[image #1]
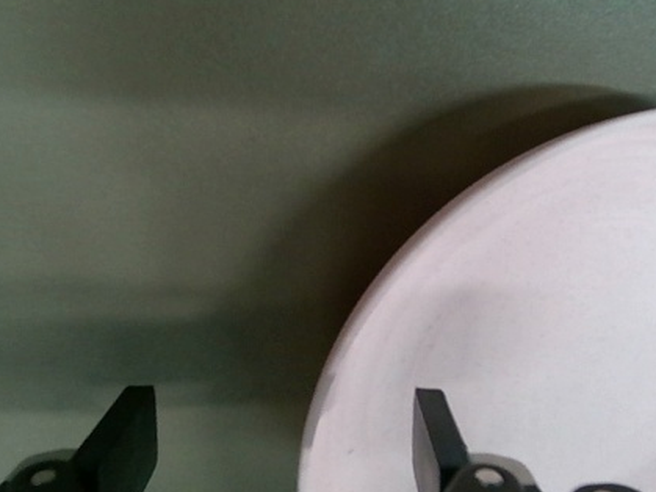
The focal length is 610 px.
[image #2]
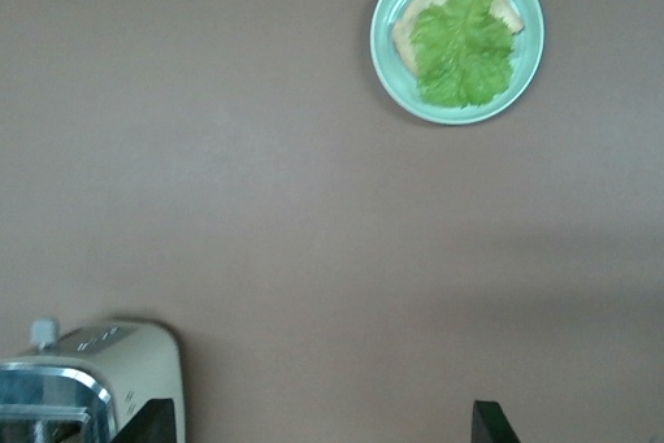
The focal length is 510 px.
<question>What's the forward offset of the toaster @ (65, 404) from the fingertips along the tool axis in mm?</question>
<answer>Around 313 millimetres to go.</answer>
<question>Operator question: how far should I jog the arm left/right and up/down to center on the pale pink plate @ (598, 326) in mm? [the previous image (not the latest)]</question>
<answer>103 millimetres to the right and 19 millimetres up to line up with the pale pink plate @ (598, 326).</answer>
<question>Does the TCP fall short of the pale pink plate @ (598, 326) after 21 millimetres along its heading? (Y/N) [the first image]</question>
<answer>Y</answer>
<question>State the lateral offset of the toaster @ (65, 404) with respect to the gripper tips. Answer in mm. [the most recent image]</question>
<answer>It comes to 273 millimetres to the left.</answer>
